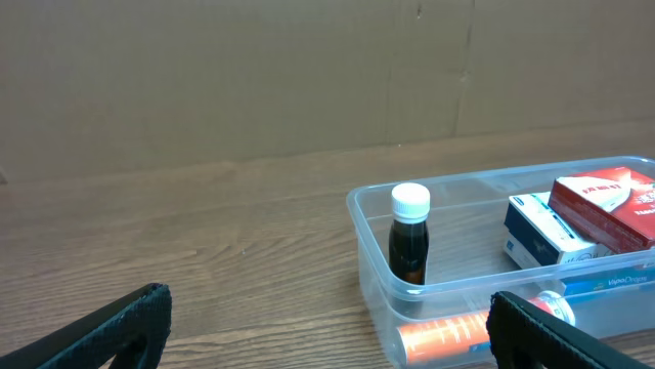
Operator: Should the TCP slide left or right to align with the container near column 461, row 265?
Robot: Right.
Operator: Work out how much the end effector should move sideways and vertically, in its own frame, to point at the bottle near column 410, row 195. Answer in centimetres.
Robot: Right by 6.3 centimetres, down by 4.7 centimetres.
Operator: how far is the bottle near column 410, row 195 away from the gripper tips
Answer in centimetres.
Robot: 17.5 centimetres.
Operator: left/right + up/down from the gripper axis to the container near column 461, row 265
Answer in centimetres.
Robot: Right by 14.0 centimetres, down by 15.7 centimetres.
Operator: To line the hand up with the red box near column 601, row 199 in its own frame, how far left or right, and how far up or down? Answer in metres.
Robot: Right by 0.221 metres, down by 0.054 metres.
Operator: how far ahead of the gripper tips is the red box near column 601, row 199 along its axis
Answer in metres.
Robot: 0.164 metres.
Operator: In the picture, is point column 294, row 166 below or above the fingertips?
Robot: Above.
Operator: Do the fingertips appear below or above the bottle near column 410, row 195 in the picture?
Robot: Below.
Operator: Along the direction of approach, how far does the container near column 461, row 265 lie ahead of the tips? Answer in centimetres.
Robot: 20.7 centimetres.
